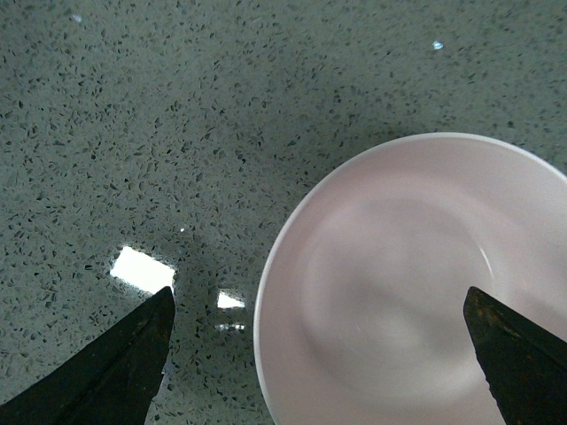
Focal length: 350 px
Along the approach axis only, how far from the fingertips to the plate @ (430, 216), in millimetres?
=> 53 mm more.
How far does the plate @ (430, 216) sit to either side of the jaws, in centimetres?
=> Should be 5.4 cm to the right.
